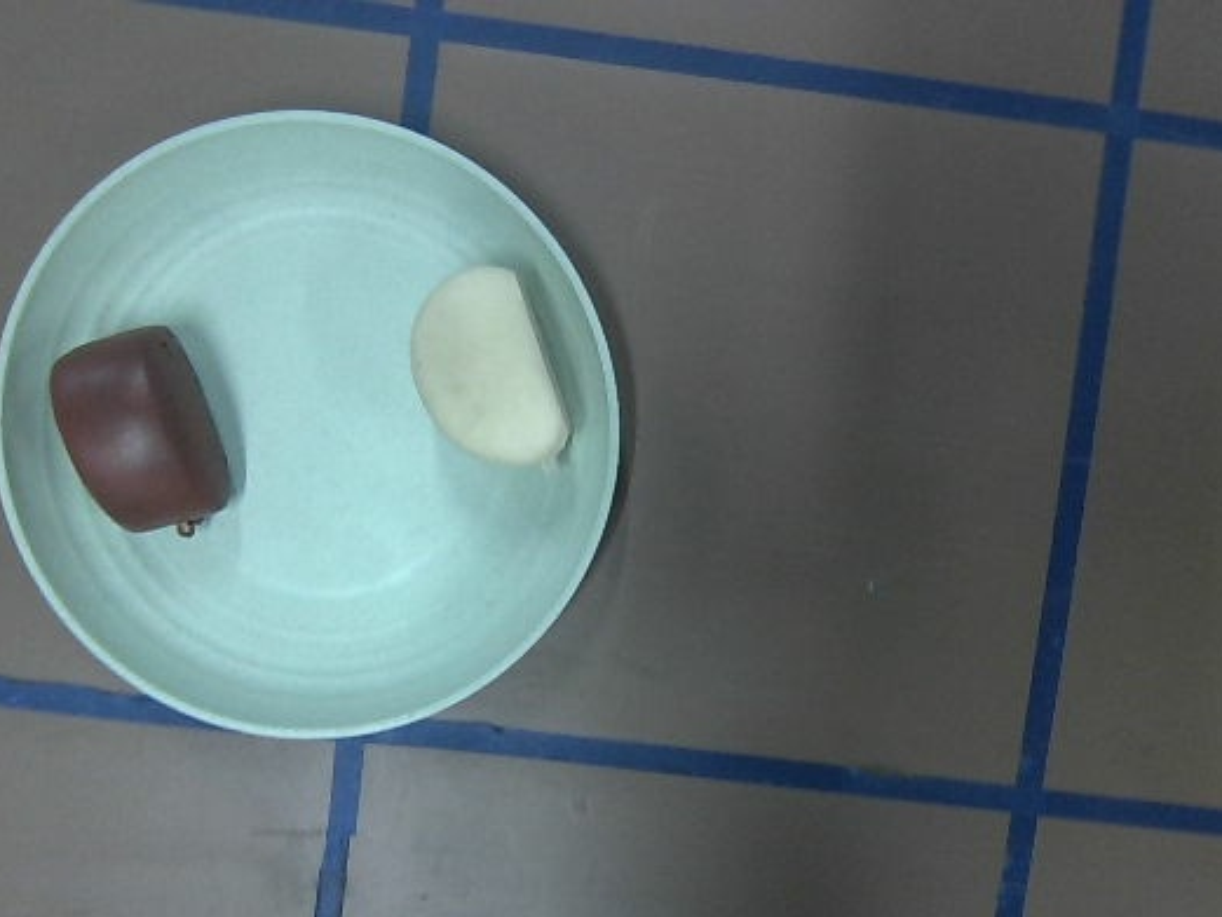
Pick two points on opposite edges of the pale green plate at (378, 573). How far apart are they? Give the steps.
Actual size: about 19.9 cm
Opposite edges: (306, 111), (306, 735)
Apparent size = 735 - 111 = 624 px
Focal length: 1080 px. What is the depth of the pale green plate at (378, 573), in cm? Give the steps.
Distance = focal length * actual size / apparent size = 1080 * 19.9 / 624 = 34.4 cm
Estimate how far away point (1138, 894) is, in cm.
39.2
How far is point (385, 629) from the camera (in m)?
0.373
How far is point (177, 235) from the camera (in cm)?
35.9
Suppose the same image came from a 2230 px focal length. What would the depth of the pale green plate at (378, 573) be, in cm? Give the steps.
Distance = focal length * actual size / apparent size = 2230 * 19.9 / 624 = 71.1 cm
